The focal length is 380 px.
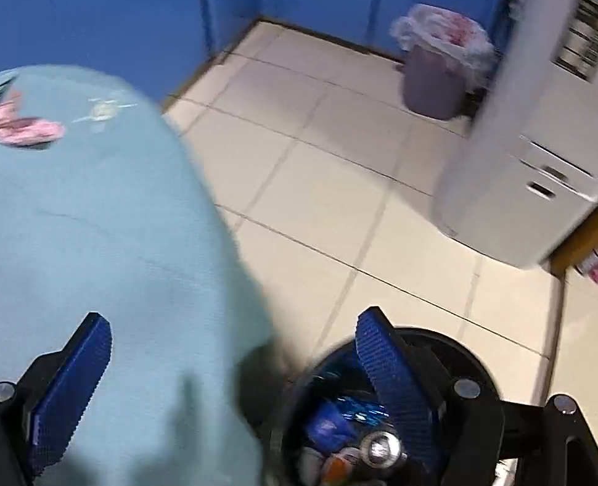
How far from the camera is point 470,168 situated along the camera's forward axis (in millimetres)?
800

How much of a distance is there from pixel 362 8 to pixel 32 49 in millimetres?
1080

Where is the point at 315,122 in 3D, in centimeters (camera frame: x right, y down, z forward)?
(5.6, -36.2, 111.0)

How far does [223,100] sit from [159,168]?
994 millimetres

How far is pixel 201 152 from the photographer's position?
1.016 metres

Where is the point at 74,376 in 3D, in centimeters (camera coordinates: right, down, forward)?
(-5.4, 3.5, 7.8)

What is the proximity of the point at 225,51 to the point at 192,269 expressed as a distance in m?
1.259

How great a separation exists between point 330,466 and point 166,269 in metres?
0.410

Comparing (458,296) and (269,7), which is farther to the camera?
(269,7)

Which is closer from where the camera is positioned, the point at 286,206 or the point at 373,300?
the point at 373,300

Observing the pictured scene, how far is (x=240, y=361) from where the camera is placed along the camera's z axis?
0.628 feet

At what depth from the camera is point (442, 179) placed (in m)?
0.975

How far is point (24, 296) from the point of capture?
0.595 ft

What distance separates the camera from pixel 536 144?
62.0 cm

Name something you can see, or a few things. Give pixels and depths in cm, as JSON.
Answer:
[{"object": "blue foil bag", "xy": [351, 408], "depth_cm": 51.7}, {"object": "black bin", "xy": [468, 356], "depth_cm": 33.3}, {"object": "white liner", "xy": [457, 34], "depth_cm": 97.0}]

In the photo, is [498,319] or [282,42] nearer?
[498,319]

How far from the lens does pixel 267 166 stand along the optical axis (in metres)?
1.009

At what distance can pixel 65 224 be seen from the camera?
207 millimetres
